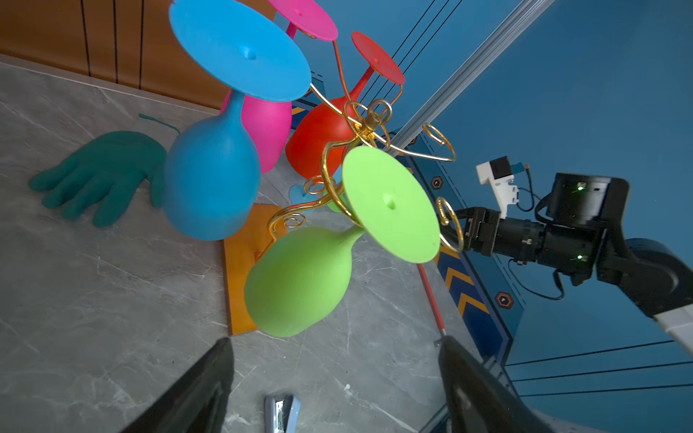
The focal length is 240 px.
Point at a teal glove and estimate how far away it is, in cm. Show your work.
Pixel: (109, 166)
Edge pixels: (88, 143), (116, 220)
Size in the image = sqrt((116 - 88)**2 + (220 - 143)**2) = 82 px
Actual size ~ 12.3 cm
Depth = focal length * actual size / size in the image = 240 * 12.3 / 82 = 36.0 cm
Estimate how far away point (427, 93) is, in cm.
81.9
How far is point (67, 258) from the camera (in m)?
0.303
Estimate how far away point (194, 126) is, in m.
0.187
